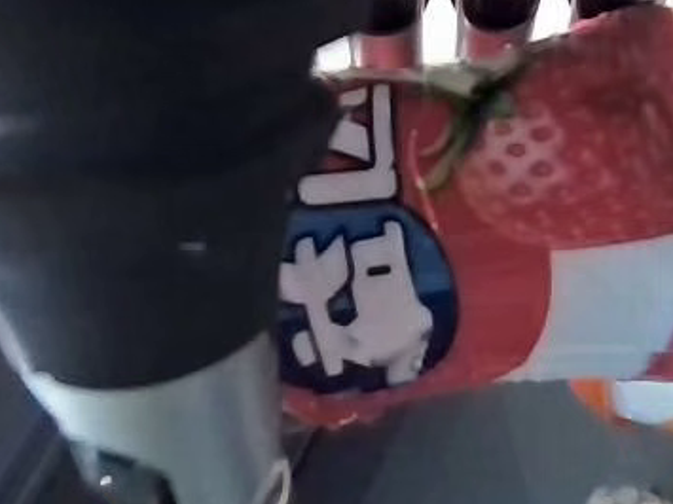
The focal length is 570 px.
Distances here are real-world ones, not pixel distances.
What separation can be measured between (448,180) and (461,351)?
0.03 m

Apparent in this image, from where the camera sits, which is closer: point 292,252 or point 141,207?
point 141,207

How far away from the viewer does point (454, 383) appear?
94 mm

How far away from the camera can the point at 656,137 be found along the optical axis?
0.08 metres

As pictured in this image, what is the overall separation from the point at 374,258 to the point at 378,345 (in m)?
0.01

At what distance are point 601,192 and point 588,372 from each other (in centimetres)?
3.1

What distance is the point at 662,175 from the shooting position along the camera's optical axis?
0.08 m

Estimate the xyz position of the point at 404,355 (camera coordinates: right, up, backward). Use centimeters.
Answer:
(1.1, -1.6, -8.9)

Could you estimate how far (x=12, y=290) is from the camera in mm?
60

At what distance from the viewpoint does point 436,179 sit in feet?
0.29

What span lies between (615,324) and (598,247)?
0.01 meters

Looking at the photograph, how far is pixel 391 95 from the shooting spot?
0.09 m

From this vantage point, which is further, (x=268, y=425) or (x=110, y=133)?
(x=268, y=425)

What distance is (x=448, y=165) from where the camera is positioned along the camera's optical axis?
0.289ft

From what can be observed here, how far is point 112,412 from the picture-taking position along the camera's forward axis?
6.9cm

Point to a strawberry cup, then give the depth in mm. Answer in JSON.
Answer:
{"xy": [573, 209], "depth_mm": 85}

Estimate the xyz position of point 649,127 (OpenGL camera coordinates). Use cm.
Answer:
(4.7, 1.9, -8.3)
